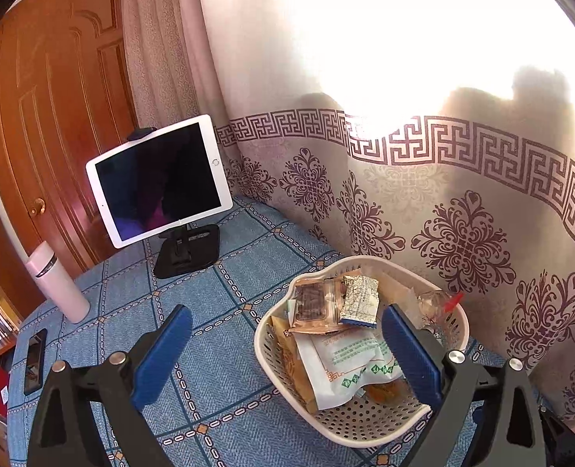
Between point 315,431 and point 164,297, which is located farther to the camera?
point 164,297

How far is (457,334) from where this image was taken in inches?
6.31

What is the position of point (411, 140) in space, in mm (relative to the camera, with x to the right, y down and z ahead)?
(117, -88, 194)

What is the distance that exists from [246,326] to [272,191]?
302mm

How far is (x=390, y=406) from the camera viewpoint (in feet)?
0.545

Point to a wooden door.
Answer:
(53, 120)

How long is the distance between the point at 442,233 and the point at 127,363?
0.999 ft

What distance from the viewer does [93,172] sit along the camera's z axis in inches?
11.89

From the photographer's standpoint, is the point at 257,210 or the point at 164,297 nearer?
the point at 164,297

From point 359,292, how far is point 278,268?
21.9cm

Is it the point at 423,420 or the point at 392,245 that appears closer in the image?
the point at 423,420

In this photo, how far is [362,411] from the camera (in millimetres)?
177

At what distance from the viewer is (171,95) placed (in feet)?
1.623

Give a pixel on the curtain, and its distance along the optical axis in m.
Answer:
(463, 218), 0.213 m

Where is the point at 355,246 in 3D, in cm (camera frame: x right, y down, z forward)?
(10.0, 1.9, 34.3)

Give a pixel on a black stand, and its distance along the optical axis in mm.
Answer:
(189, 249), 431 mm

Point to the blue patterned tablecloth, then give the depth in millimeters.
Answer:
(208,297), 347 millimeters

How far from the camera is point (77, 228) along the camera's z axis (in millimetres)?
736

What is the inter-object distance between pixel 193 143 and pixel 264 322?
0.974ft

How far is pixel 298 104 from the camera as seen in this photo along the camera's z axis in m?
0.353

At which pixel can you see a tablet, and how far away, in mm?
(157, 183), 351 mm

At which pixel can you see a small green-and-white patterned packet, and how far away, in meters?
(361, 303), 0.161 meters

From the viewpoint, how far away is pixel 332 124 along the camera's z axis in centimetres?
31.0
